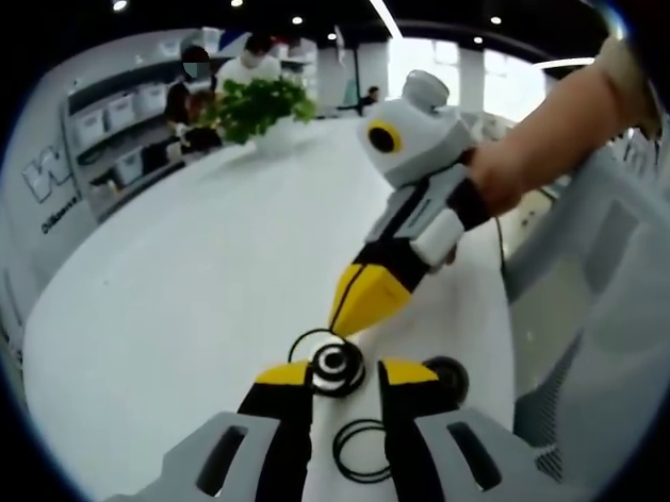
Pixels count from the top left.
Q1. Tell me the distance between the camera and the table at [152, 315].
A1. 20.4 cm.

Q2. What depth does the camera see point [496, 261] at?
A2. 22.7 cm.

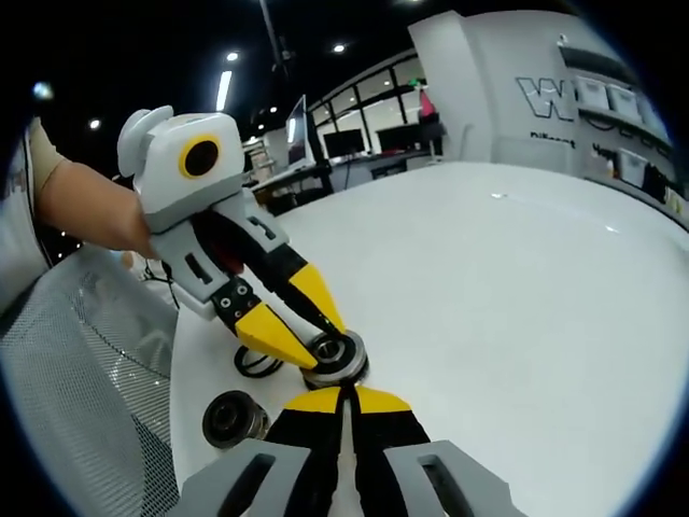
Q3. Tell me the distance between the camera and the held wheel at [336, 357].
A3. 12.4 cm.

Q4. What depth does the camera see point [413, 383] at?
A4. 11.7 cm.

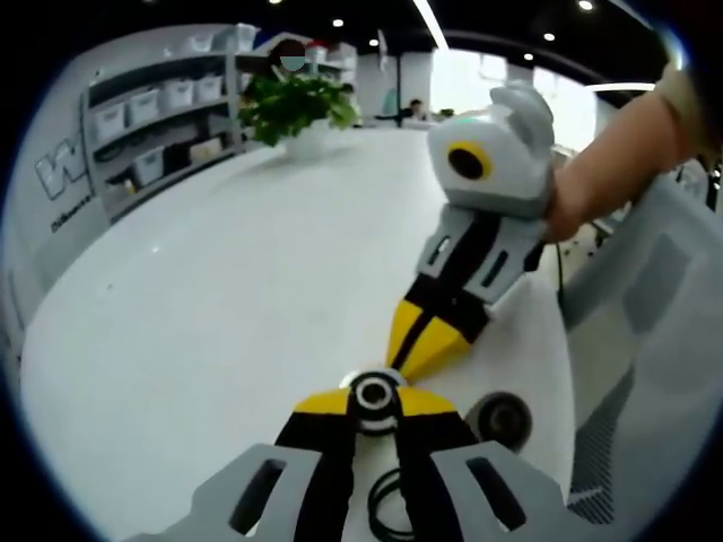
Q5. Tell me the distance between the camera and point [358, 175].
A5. 48.7 cm.

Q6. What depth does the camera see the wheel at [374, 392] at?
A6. 12.5 cm.

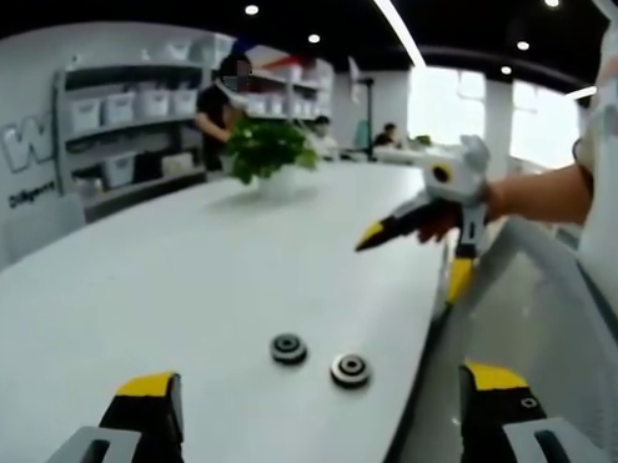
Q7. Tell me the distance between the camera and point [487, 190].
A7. 28.0 cm.

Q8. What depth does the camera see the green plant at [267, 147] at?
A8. 84.2 cm.

